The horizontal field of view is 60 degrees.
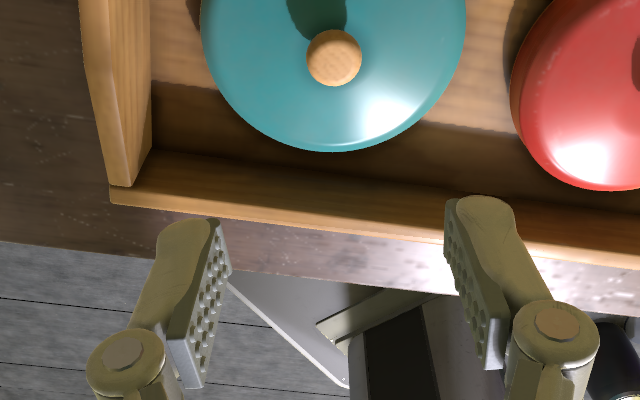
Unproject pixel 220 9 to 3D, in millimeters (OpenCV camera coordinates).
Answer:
(-39, -75, 219)

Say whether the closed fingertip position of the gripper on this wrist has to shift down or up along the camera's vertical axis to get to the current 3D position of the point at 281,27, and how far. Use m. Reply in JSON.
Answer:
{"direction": "up", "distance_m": 0.080}

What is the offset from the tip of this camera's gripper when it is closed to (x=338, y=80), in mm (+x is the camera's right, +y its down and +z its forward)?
(4, -58, 93)

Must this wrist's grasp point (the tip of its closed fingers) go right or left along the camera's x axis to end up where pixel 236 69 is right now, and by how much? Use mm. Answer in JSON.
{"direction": "left", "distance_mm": 38}

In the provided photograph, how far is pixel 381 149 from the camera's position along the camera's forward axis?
0.28 meters

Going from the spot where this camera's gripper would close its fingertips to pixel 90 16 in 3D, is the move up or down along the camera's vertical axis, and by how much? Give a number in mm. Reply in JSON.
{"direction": "up", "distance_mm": 74}

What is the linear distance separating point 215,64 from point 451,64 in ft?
0.33

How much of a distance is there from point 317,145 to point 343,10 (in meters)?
0.06

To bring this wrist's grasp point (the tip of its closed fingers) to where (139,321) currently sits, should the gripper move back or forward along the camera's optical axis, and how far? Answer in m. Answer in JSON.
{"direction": "back", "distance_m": 0.020}

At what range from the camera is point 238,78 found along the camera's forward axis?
23.5 cm

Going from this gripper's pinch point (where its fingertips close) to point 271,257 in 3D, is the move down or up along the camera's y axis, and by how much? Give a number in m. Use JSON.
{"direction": "down", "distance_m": 0.023}

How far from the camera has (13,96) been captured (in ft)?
0.90

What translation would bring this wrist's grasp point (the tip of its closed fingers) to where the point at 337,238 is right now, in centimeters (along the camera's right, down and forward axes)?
(0.7, 1.1, 20.7)

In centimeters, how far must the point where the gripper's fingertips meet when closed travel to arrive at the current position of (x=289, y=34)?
12.8

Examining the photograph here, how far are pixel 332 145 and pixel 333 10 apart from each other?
2.47 inches

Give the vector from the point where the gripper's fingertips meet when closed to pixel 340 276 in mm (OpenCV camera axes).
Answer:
(9, 35, 225)

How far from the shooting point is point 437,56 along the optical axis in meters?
0.23

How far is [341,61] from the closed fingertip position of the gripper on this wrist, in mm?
109

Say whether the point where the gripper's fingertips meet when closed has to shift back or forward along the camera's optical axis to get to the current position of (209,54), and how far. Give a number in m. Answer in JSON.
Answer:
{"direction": "forward", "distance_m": 0.112}

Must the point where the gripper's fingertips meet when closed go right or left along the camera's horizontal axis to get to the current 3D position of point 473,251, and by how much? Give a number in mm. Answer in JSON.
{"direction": "right", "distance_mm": 26}
